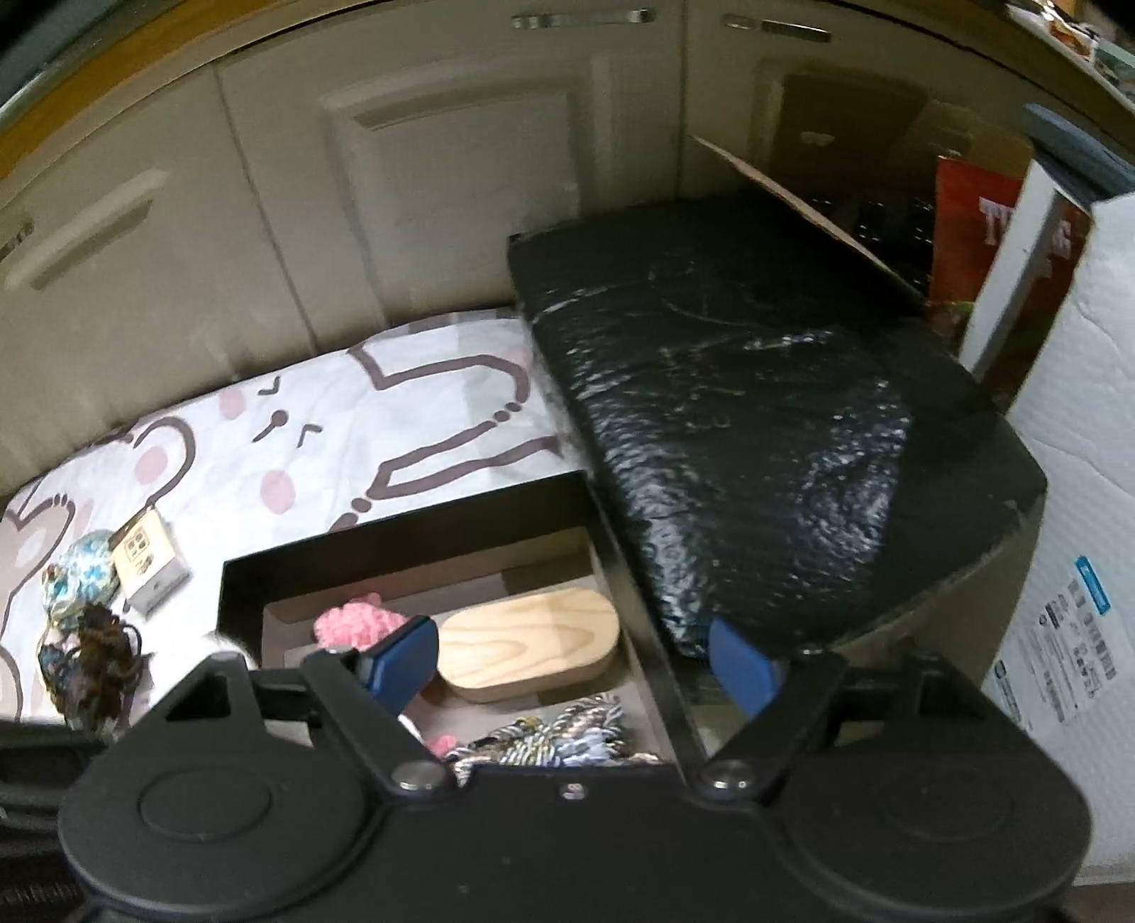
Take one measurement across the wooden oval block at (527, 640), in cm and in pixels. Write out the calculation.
True span ≈ 4.9 cm
Edges: (518, 595), (538, 692)
Apparent span = √((538 - 518)² + (692 - 595)²) = 99 px
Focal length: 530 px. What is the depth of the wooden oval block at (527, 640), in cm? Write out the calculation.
Distance from the camera = focal length × true span / apparent span = 530 × 4.9 / 99 = 26.2 cm
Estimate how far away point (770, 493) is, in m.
0.225
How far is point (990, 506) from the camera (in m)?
0.208
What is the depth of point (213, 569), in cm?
29.9
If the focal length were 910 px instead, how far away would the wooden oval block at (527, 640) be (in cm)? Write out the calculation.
Distance from the camera = focal length × true span / apparent span = 910 × 4.9 / 99 = 45.0 cm
